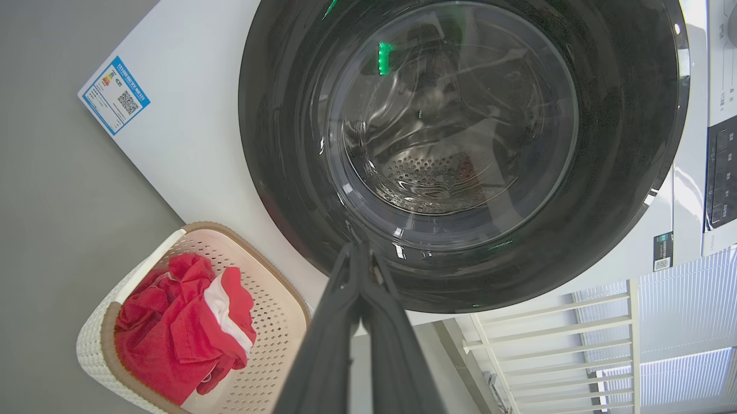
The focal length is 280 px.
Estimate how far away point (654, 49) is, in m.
0.223
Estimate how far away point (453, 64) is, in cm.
30.4
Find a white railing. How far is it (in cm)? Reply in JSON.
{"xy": [546, 333], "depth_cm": 119.0}
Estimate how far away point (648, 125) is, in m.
0.250
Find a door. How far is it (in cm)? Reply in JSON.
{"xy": [276, 115], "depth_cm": 30.3}
